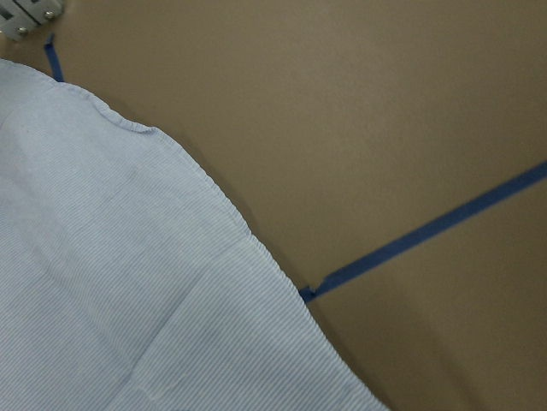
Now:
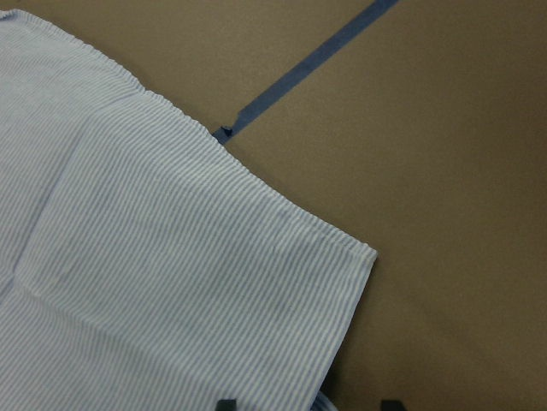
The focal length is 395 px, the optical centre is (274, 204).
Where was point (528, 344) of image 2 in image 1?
out of view
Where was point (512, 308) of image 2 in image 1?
out of view
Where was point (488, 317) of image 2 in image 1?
out of view
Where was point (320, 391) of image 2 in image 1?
out of view
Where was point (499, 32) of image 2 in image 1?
out of view
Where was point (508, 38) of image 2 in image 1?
out of view
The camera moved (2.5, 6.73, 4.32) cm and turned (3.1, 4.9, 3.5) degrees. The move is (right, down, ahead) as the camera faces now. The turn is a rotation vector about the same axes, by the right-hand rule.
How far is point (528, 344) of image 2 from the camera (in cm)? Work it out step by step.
In image 1: out of view, so can't triangulate
Estimated depth ≈ 15.6 cm
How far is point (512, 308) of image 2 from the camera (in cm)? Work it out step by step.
In image 1: out of view, so can't triangulate
Estimated depth ≈ 16.1 cm
